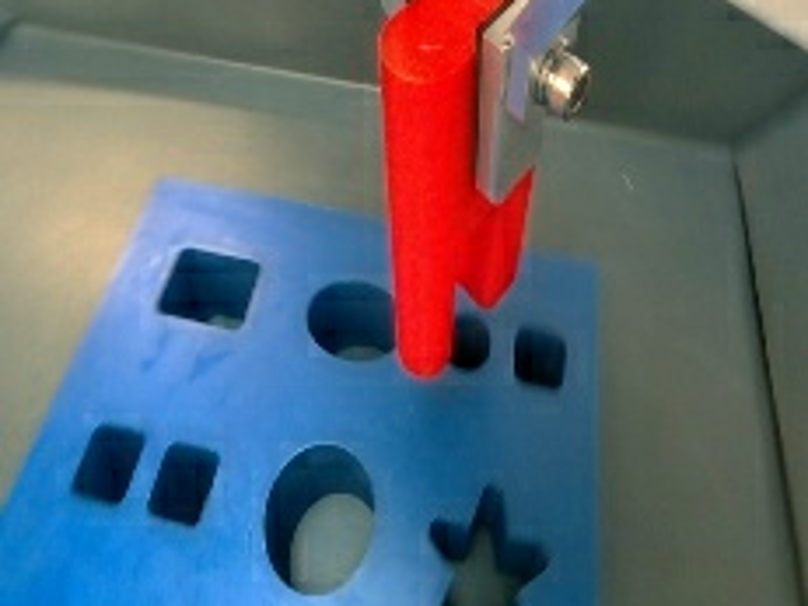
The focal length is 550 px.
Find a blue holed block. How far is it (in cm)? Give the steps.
Position in the image: (239, 373)
Edges: (40, 437), (596, 437)
Size in the image = 596 - 40 = 556 px
Actual size ≈ 22.9 cm
Depth = focal length * actual size / size in the image = 550 * 22.9 / 556 = 22.7 cm
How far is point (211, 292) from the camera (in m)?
0.28
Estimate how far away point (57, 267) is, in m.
0.32
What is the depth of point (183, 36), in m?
0.39
